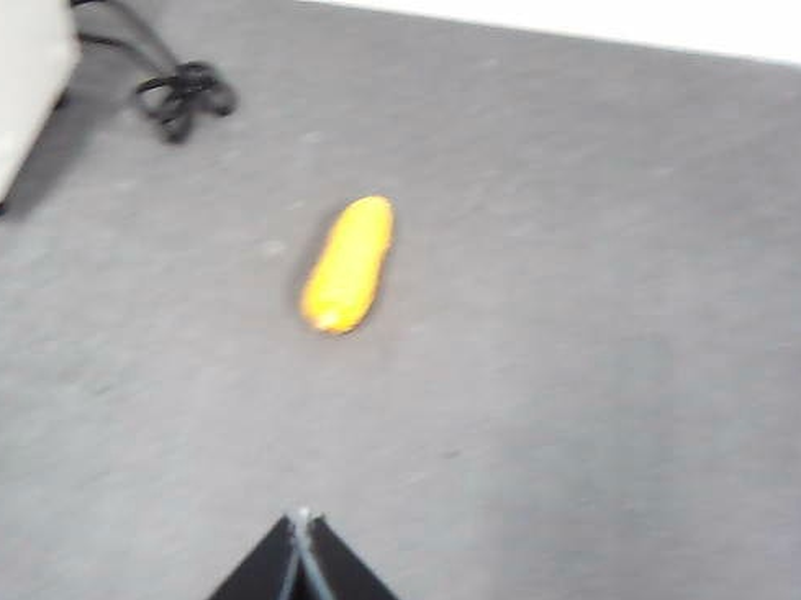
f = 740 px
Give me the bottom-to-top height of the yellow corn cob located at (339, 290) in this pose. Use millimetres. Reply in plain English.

The yellow corn cob located at (339, 290) rises 36 mm from the table.

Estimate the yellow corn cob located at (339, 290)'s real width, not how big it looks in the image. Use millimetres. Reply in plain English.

From the image, the width of the yellow corn cob located at (339, 290) is estimated at 47 mm.

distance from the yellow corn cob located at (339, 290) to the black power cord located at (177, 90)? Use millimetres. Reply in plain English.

As the crow flies, the yellow corn cob located at (339, 290) to the black power cord located at (177, 90) is 268 mm.

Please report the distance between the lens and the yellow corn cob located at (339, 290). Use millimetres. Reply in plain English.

From the viewpoint of this photo, the yellow corn cob located at (339, 290) is 531 mm away.

